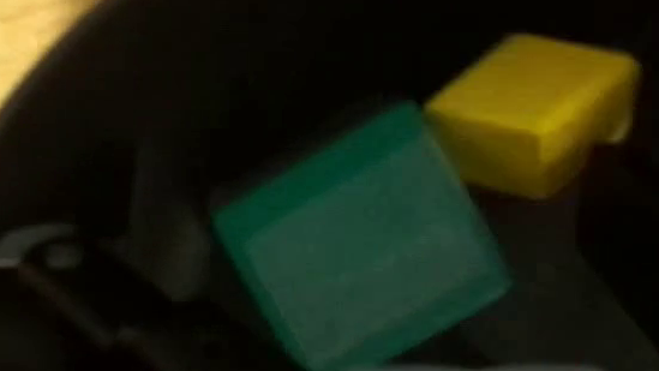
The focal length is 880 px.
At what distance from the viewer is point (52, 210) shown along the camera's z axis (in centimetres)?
14.8

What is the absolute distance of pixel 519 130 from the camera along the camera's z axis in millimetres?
148

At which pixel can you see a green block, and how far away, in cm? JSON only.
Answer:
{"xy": [367, 243], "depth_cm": 14.6}

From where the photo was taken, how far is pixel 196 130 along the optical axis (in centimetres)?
17.0

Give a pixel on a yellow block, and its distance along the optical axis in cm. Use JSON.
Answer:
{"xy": [533, 113], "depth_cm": 14.9}

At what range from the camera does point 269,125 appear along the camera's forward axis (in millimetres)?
177

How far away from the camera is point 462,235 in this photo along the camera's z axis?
0.148 metres

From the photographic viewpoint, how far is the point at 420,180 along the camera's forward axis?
147mm

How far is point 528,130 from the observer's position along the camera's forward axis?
0.147 m

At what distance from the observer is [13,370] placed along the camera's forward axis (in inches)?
3.66
